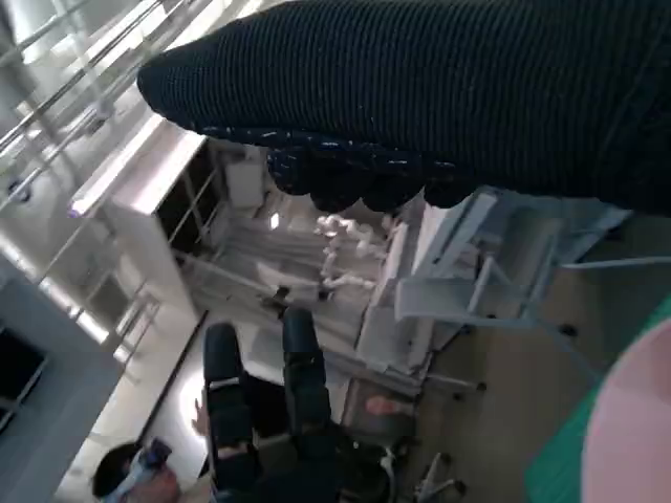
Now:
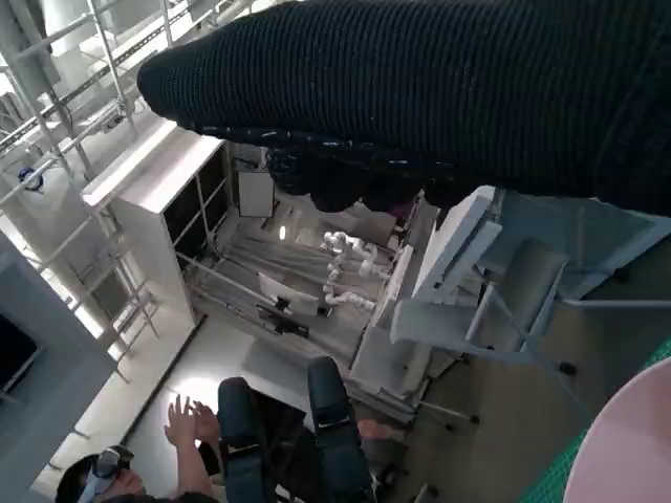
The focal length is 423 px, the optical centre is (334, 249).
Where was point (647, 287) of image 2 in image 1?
[639, 244]
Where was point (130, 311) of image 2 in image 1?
[132, 313]
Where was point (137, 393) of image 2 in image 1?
[148, 392]
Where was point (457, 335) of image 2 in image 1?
[459, 308]
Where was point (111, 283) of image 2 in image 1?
[110, 287]
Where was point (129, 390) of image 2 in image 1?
[139, 390]
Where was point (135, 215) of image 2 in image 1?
[128, 216]
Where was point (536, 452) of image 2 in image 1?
[543, 412]
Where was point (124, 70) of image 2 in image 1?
[99, 72]
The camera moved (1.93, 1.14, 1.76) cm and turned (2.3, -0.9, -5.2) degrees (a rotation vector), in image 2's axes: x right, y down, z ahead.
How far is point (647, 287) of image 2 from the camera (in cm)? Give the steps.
In image 1: (639, 244)
Lens distortion: small
Without the rotation = (639, 244) rotated by (-2.3, 0.9, 5.2) degrees = (648, 289)
Disparity in y = 289 - 287 = 2 px, too small to triangulate
Estimated depth ≈ 151.6 cm
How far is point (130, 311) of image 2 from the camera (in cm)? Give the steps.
In image 1: (132, 313)
Lens distortion: small
Without the rotation = (132, 313) rotated by (-2.3, 0.9, 5.2) degrees = (133, 312)
Disparity in x = 133 - 130 = 3 px, too small to triangulate
Estimated depth ≈ 389.4 cm
